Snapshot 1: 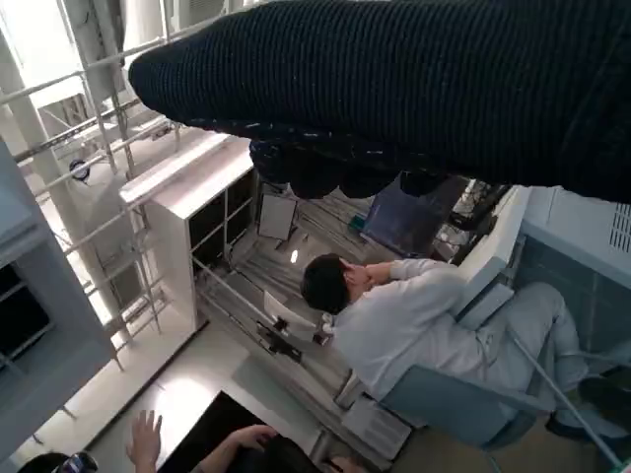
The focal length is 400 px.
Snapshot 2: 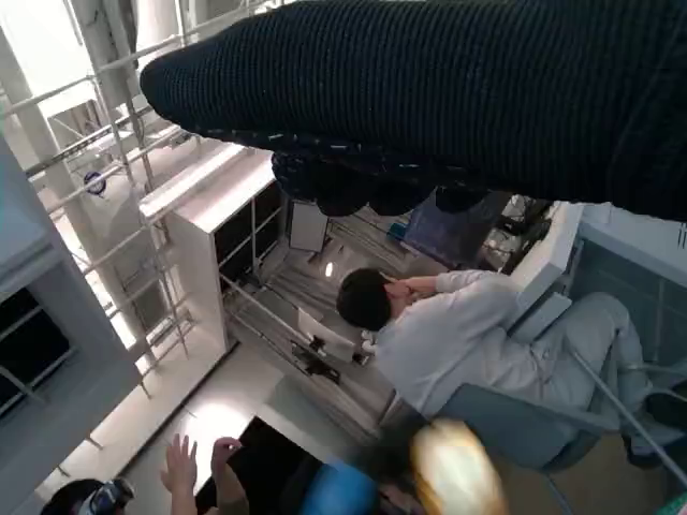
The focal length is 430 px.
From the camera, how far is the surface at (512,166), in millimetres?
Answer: 62 mm
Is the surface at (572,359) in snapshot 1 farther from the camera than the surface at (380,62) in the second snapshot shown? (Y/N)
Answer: Y
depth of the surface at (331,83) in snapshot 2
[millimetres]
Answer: 66 mm
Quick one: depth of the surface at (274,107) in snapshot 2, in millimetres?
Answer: 72 mm
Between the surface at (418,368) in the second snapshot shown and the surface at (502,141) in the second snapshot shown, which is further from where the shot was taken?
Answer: The surface at (418,368) in the second snapshot shown
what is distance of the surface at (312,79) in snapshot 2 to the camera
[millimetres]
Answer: 67 mm
